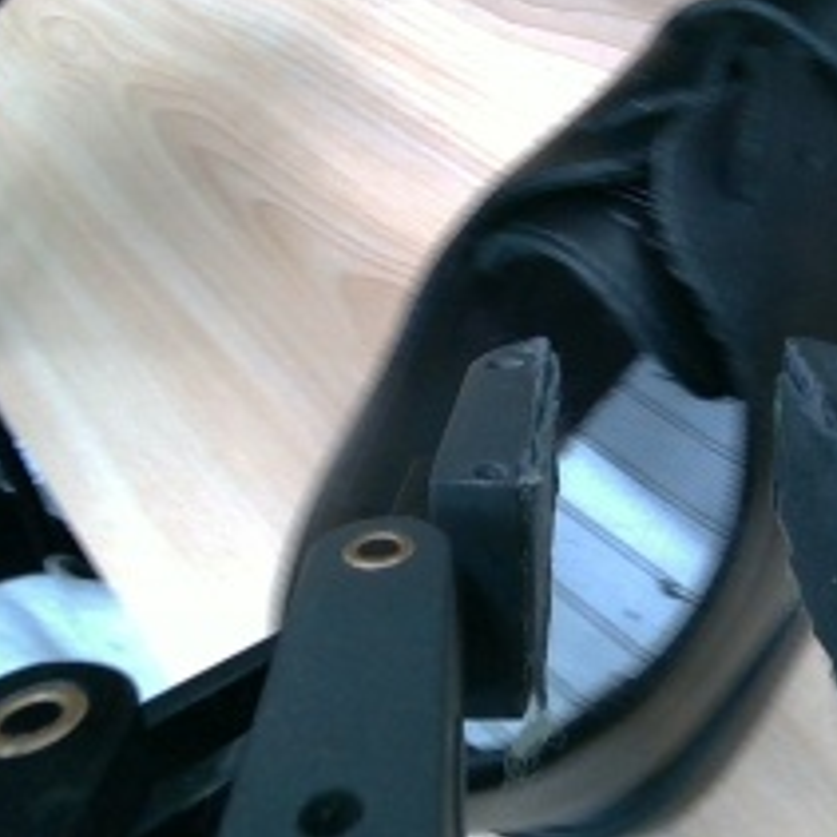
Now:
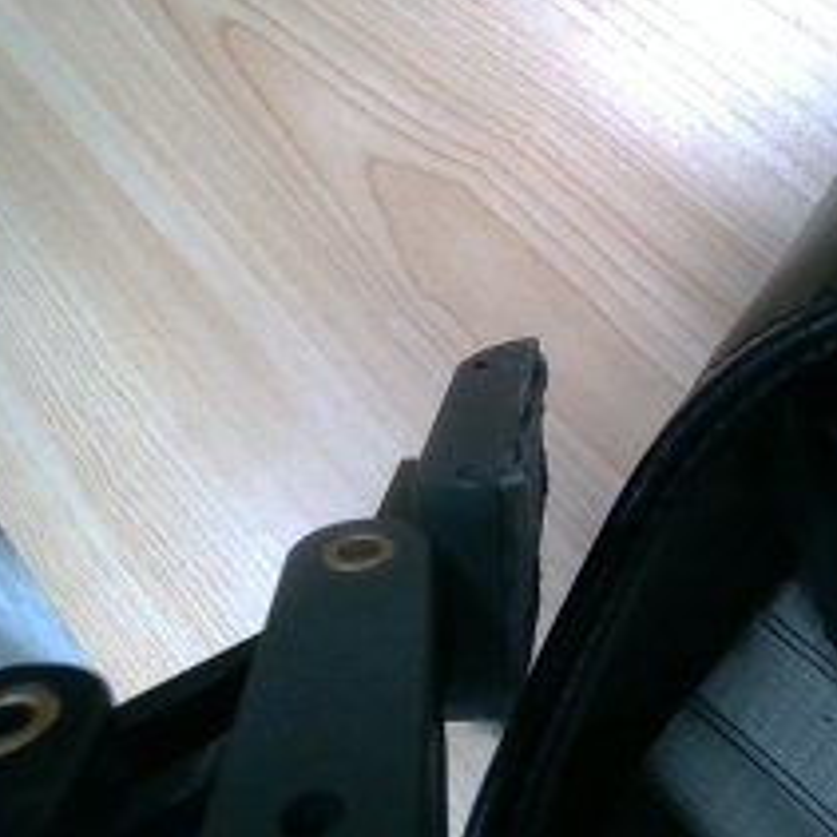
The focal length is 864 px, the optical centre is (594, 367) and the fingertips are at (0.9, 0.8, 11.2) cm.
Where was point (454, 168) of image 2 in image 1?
[396, 277]
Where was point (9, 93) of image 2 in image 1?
[117, 257]
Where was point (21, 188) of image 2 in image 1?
[119, 315]
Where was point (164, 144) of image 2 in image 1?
[216, 280]
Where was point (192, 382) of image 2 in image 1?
[221, 427]
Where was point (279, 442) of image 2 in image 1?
[275, 458]
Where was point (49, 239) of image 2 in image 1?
[134, 346]
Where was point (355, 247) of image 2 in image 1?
[332, 331]
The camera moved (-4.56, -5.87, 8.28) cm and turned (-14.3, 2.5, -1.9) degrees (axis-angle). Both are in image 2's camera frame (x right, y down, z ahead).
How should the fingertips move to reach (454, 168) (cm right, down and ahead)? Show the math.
In image 1: (396, 277)
Lens distortion: small
Corrected for the turn = (396, 277) rotated by (14.3, -2.5, 1.9) degrees = (349, 38)
Parallax in y = 38 - 168 = -130 px
Pixels from centre = 38 - 367 = -329 px
Depth = (focal length * move down - pixels from centre * move ahead) / parallax = (864 * (-5.87) - (-329) * 8.28) / (-130) = (-5071.68 - (-2724.12)) / (-130) = -2347.56 / (-130) = 18.1 cm
Right of the camera = (x - centre x) * depth / focal length = (454 - 594) * 18.1 / 864 = -2.9 cm
Down from the camera = (y - centre y) * depth / focal length = (168 - 367) * 18.1 / 864 = -4.2 cm
Offset = (right, down, depth) - fingertips = (-2.9, -4.2, 18.1) - (0.9, 0.8, 11.2) = (-3.8, -5.0, 6.9) cm
Would closing now pinch that exact spot? no
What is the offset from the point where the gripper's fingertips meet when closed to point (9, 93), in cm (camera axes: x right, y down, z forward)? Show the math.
In image 1: (117, 257)
Lens distortion: small
Corrected for the turn = (117, 257) rotated by (14.3, -2.5, 1.9) degrees = (39, 1)
Parallax in y = 1 - 93 = -92 px
Pixels from centre = 1 - 367 = -366 px
Depth = (focal length * move down - pixels from centre * move ahead) / parallax = (864 * (-5.87) - (-366) * 8.28) / (-92) = (-5071.68 - (-3030.48)) / (-92) = -2041.2 / (-92) = 22.2 cm
Right of the camera ≈ -15.2 cm
Down from the camera ≈ -7.1 cm
Offset = (right, down, depth) - fingertips = (-15.2, -7.1, 22.2) - (0.9, 0.8, 11.2) = (-16.1, -7.9, 11.0) cm
Would closing now pinch that exact spot? no
